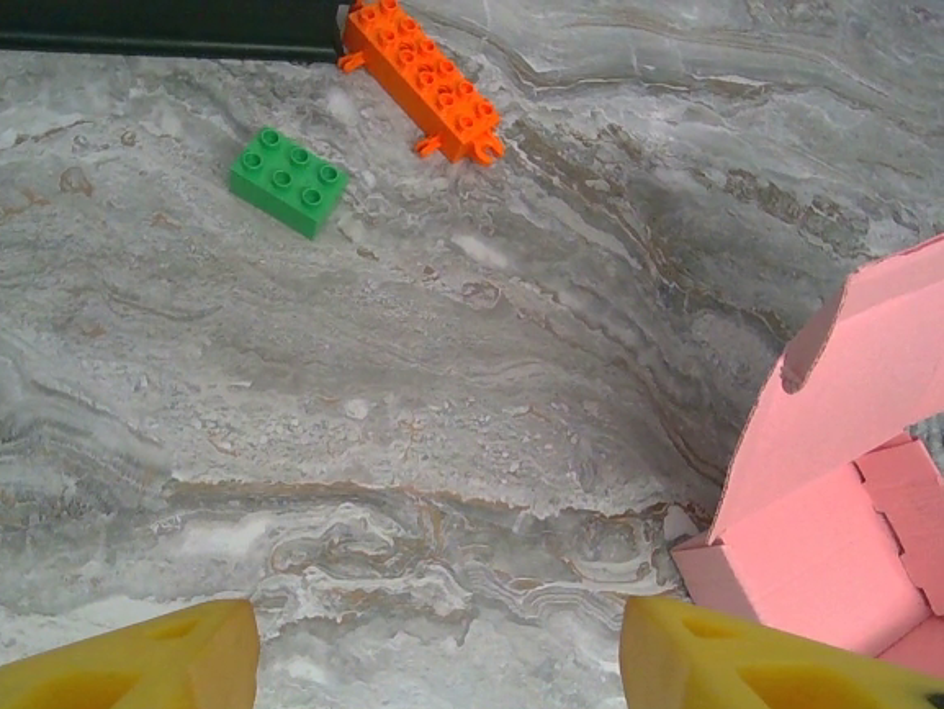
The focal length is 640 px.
Query: Which way should the green brick @ (x=277, y=176) slide to reach the nearer side edge of the photo, left or right? Format: JSON
Result: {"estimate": "left"}
Query: Starting a slow upward pan at the bottom of the picture, which would a viewer see before the other: the green brick @ (x=277, y=176) or the studded orange plastic brick @ (x=385, y=41)? Format: JSON
Result: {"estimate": "the green brick"}
Query: In a vertically flipped version of this photo, is the green brick @ (x=277, y=176) on the right or left? Format: JSON
Result: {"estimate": "left"}
